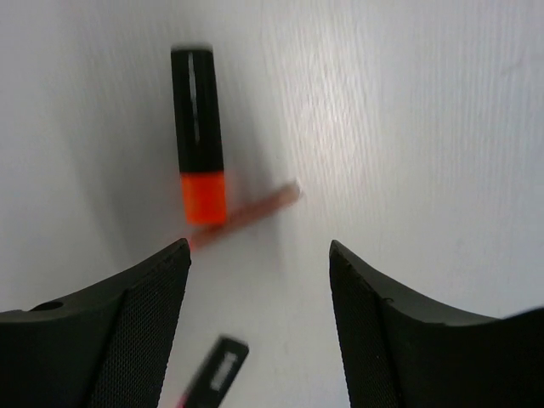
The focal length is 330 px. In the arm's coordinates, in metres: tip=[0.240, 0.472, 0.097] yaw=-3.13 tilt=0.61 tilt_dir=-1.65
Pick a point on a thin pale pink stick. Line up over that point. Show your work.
Thin pale pink stick: pixel (287, 195)
Spot straight below the gripper: (256, 202)
Error right in the picture: about 0.020 m
Error up in the picture: about 0.006 m
Picture right, in the arm's axes = (cos(yaw), sin(yaw)) = (cos(-3.13), sin(-3.13)) = (-1.000, -0.012)
Picture up, in the arm's axes = (-sin(yaw), cos(yaw)) = (0.012, -1.000)
Move = error right * picture right + error up * picture up = 0.020 * (-1.000, -0.012) + 0.006 * (0.012, -1.000) = (-0.020, -0.006) m
Target = tip + move = (0.240, 0.472) + (-0.020, -0.006) = (0.220, 0.466) m
Length of the move = sqrt((-0.020)^2 + (-0.006)^2) = 0.021 m
Lined up already (within 0.02 m)? 0.021 >= 0.02, so no
